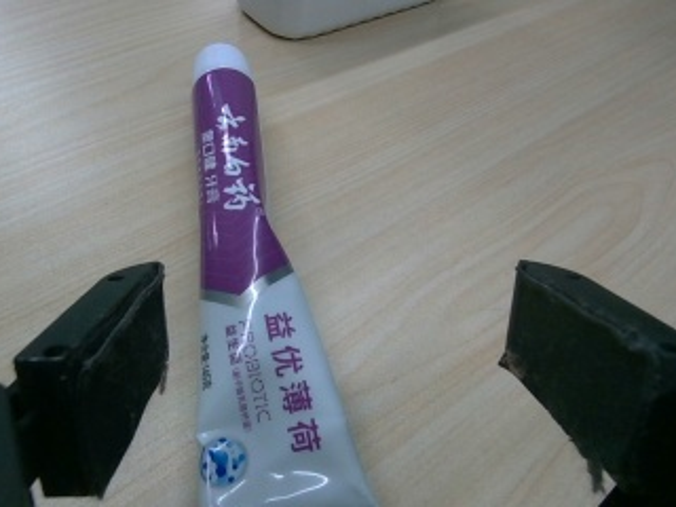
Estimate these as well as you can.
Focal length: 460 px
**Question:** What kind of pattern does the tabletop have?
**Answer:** Light wood grain

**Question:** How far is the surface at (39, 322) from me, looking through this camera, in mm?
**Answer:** 146

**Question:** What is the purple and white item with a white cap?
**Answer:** A tube of toothpaste

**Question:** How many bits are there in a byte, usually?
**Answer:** Eight bits

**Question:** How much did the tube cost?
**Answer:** I can't tell the tube's price from the photo.

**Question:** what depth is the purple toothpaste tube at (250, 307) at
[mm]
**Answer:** 133

